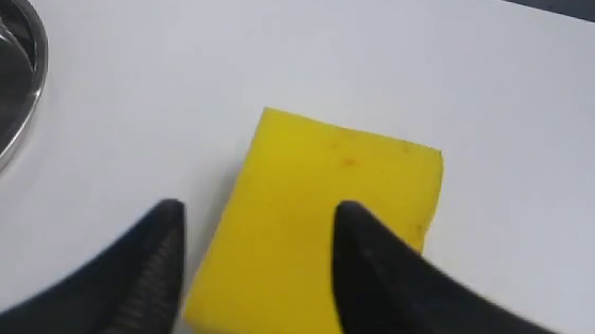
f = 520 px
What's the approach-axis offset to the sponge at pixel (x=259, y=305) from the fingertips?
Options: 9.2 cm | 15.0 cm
9.2 cm
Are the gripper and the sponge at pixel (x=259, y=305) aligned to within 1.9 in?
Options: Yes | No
No
